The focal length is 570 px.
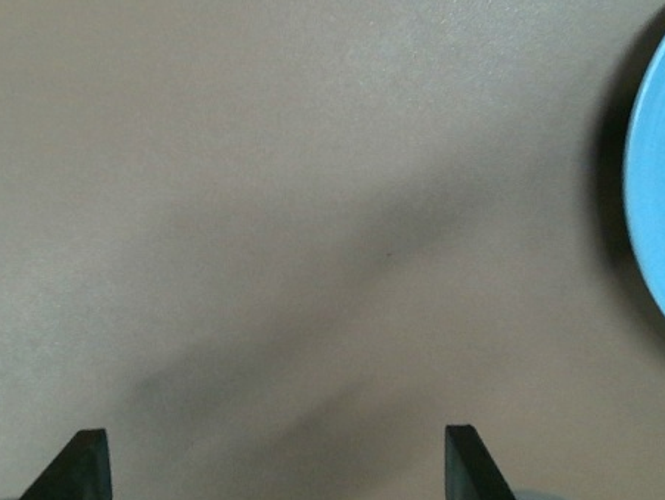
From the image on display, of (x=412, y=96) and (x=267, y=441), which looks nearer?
(x=412, y=96)

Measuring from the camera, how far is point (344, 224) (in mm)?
249

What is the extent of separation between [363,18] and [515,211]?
103mm

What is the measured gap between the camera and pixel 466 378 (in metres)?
0.26

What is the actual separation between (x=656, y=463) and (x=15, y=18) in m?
0.34

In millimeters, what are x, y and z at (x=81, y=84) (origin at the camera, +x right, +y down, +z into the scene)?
(-110, -72, 243)

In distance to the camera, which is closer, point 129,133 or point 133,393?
point 129,133

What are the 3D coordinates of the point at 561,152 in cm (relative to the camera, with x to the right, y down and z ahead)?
(9.5, -4.1, 23.9)

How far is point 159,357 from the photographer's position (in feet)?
0.86

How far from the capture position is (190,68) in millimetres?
240

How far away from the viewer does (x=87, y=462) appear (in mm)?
135

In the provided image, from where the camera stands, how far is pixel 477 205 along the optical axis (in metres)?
0.24

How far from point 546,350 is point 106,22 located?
23.8 centimetres

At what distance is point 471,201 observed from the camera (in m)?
0.24

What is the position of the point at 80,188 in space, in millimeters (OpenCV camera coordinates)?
(-113, -28, 251)

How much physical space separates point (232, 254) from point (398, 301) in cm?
7.7

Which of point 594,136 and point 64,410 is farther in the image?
point 64,410

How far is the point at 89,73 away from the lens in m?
0.24

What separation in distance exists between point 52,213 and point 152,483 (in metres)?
0.14

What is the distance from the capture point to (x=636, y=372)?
0.832 ft
